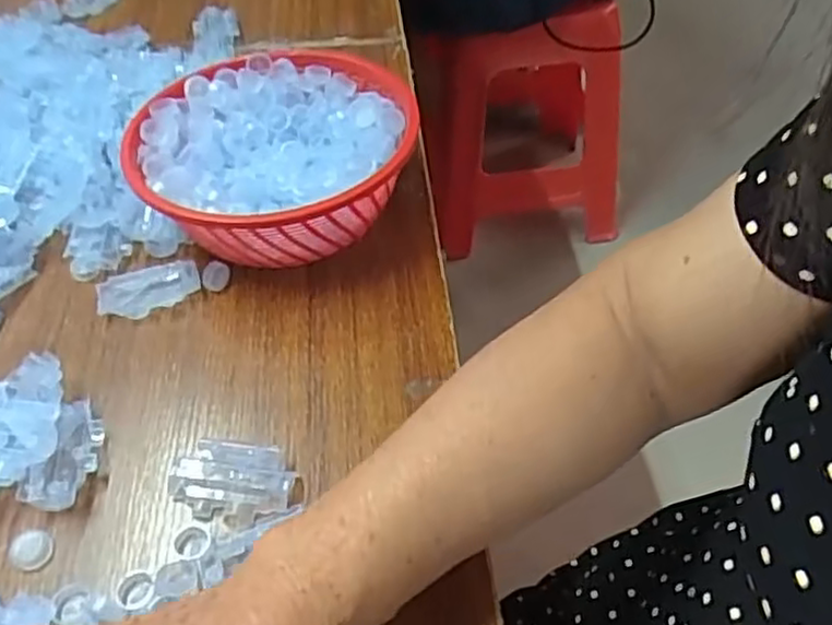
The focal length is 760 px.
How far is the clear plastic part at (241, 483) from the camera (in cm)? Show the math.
Edge pixels: (168, 479), (298, 479)
Real size ≈ 7.3 cm
Size in the image = 298 - 168 = 130 px
Depth = focal length * real size / size in the image = 760 * 7.3 / 130 = 42.7 cm
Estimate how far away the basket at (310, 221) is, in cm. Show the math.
Edge pixels: (119, 152), (414, 150)
Real size ≈ 21.6 cm
Size in the image = sqrt((414 - 119)^2 + (152 - 150)^2) = 295 px
Depth = focal length * real size / size in the image = 760 * 21.6 / 295 = 55.6 cm
